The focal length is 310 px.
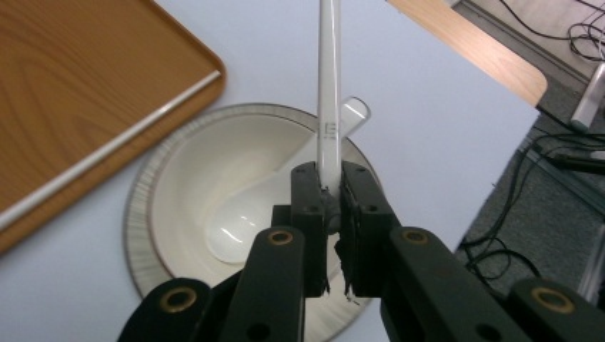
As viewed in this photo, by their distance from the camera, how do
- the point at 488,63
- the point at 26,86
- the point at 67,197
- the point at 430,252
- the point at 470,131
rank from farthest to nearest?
the point at 488,63 → the point at 470,131 → the point at 26,86 → the point at 67,197 → the point at 430,252

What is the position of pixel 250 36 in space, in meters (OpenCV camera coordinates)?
(-0.053, -0.139, 0.320)

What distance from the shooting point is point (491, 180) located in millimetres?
299

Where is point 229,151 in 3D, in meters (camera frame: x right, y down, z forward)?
(-0.055, -0.014, 0.236)

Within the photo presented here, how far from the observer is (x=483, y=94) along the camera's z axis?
1.123 feet

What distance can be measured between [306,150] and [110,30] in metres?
0.237

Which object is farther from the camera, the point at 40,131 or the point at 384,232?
the point at 40,131

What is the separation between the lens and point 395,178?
11.09 inches

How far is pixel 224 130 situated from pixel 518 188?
48.13 inches

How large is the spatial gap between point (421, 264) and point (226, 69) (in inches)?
11.02

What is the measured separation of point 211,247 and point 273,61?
0.190 meters

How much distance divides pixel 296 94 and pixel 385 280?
0.246m

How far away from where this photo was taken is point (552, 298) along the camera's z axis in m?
0.055

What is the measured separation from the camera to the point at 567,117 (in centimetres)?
128.5

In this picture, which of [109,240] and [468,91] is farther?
[468,91]

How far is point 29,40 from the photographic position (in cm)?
26.9

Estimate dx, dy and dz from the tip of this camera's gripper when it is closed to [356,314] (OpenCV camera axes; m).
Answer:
(0.026, 0.087, 0.088)

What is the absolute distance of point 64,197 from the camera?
21.9 cm

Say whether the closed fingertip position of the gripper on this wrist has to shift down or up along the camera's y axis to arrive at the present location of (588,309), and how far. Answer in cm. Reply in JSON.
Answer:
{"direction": "down", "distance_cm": 1.7}

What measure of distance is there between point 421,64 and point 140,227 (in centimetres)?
31.9

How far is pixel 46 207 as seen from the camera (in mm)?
216

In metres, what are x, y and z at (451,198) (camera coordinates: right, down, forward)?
(0.138, 0.026, 0.284)

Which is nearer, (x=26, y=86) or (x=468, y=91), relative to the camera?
(x=26, y=86)

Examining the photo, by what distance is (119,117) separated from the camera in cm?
25.4

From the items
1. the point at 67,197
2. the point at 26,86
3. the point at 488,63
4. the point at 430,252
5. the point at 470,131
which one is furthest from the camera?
the point at 488,63

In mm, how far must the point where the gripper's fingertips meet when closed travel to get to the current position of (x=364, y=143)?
188

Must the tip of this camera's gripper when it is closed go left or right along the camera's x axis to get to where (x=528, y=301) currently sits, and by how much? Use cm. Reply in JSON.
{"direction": "right", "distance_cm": 3.1}
